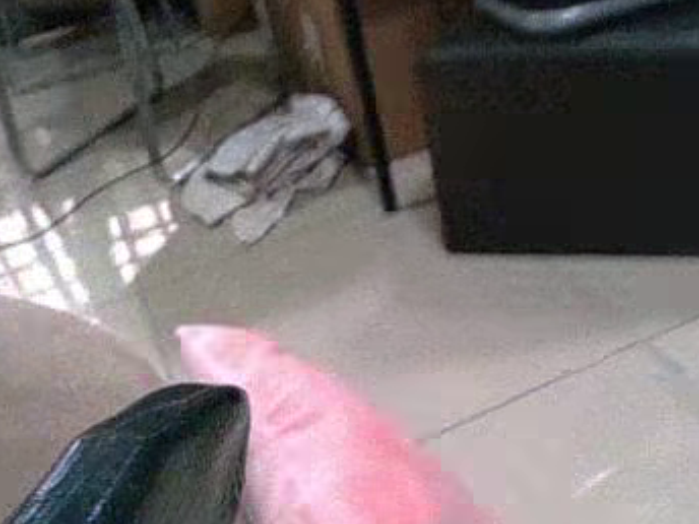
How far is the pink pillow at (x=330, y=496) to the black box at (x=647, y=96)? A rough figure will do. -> 27 inches
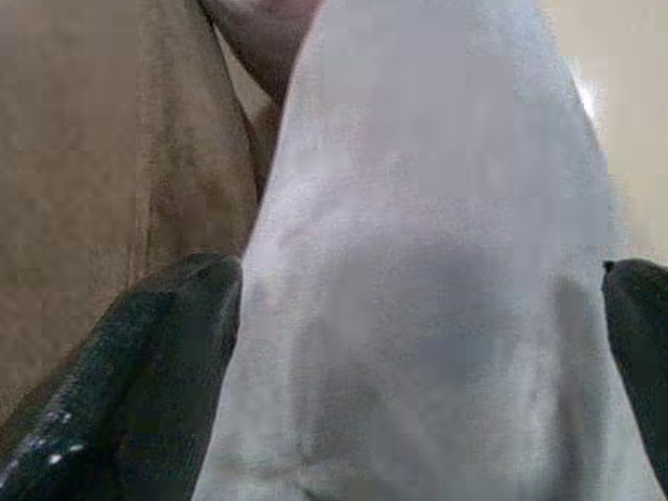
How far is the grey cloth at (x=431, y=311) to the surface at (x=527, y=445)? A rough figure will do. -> 1 inch
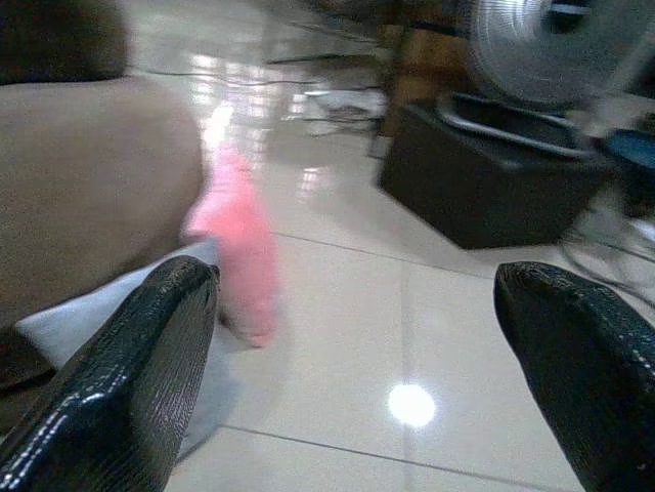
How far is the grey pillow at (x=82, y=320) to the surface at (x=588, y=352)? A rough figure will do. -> 21 inches
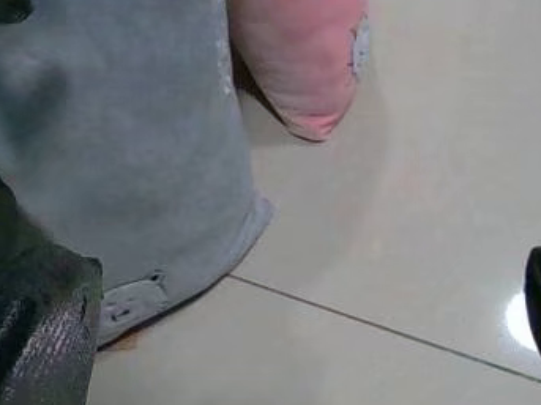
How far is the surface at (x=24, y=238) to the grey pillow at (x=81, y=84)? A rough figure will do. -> 4 inches
